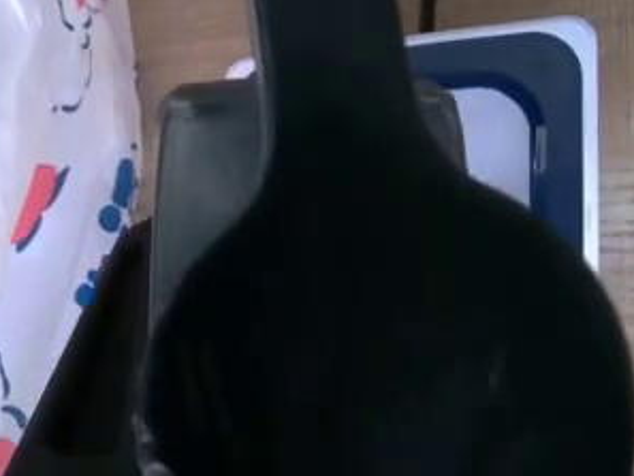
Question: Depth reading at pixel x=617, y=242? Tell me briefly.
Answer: Seen from the camera, pixel x=617, y=242 lies at a depth of 22.1 cm.

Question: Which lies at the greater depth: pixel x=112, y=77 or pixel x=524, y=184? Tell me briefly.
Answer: Checking pixel x=112, y=77 against pixel x=524, y=184, the farther from the camera turns out to be pixel x=112, y=77.

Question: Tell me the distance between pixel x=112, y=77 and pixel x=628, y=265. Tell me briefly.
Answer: A straight line from pixel x=112, y=77 to pixel x=628, y=265 would be 16.9 cm long.

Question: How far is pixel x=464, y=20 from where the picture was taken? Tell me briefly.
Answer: In this image, the depth of pixel x=464, y=20 is roughly 25.0 cm.

